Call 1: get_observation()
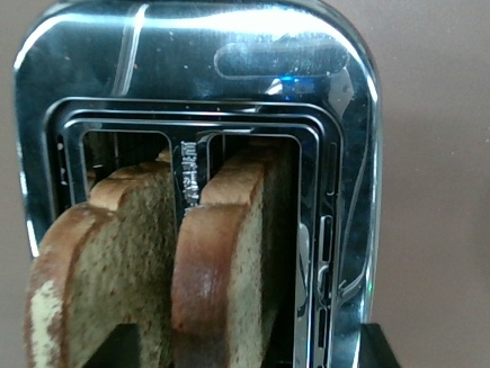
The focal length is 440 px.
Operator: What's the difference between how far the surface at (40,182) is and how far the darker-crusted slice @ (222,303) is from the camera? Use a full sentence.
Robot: The range offset of the surface at (40,182) beyond the darker-crusted slice @ (222,303) is 0.040 m.
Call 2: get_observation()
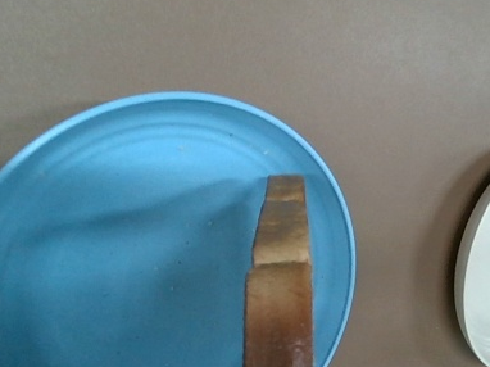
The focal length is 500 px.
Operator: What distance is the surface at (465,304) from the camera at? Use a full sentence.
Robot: From the viewpoint of this photo, the surface at (465,304) is 0.341 m away.
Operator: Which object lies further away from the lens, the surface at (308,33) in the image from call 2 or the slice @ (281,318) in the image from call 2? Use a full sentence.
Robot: Comparing the slice @ (281,318) in the image from call 2 and the surface at (308,33) in the image from call 2, the more distant object is the surface at (308,33) in the image from call 2.
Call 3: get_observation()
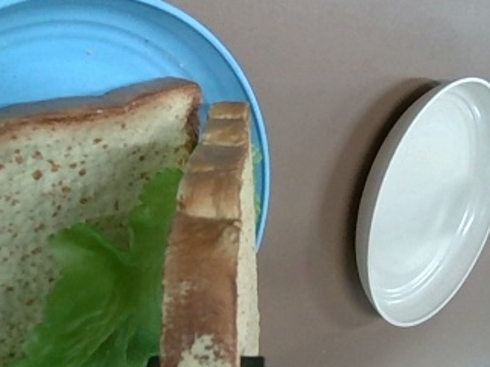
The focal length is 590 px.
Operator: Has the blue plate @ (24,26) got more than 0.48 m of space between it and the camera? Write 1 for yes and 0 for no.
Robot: 0
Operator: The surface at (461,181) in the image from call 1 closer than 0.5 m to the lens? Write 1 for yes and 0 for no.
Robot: 1
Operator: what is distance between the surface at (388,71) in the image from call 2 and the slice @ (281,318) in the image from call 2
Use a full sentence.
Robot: Measured point to point, the surface at (388,71) in the image from call 2 and the slice @ (281,318) in the image from call 2 are 0.216 m apart.
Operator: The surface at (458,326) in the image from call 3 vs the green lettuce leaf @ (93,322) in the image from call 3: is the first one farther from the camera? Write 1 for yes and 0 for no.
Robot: 1
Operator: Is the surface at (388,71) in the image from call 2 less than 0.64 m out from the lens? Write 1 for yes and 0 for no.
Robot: 1
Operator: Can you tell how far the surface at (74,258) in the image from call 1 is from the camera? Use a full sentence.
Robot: From the lens, the surface at (74,258) in the image from call 1 is about 0.157 m away.
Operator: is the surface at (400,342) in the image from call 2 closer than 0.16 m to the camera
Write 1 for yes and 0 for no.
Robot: 0
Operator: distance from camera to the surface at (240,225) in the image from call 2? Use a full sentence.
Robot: The distance from the camera to the surface at (240,225) in the image from call 2 comes out to 0.270 m.
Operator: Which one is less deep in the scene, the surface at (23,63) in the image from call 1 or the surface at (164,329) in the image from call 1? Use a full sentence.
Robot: In the depth comparison of the surface at (23,63) in the image from call 1 and the surface at (164,329) in the image from call 1, the closer one is the surface at (23,63) in the image from call 1.
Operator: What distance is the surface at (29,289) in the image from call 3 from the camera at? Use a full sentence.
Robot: Looking through the camera, the surface at (29,289) in the image from call 3 is about 0.232 m away.
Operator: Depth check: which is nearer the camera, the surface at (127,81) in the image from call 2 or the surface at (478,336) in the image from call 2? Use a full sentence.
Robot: The nearer to the camera, of the surface at (127,81) in the image from call 2 and the surface at (478,336) in the image from call 2, is the surface at (127,81) in the image from call 2.
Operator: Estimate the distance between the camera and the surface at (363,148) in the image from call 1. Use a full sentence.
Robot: The camera depth at the surface at (363,148) in the image from call 1 is 0.165 m.
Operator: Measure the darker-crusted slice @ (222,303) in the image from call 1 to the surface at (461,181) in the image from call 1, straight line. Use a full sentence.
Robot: As the crow flies, the darker-crusted slice @ (222,303) in the image from call 1 to the surface at (461,181) in the image from call 1 is 0.273 m.
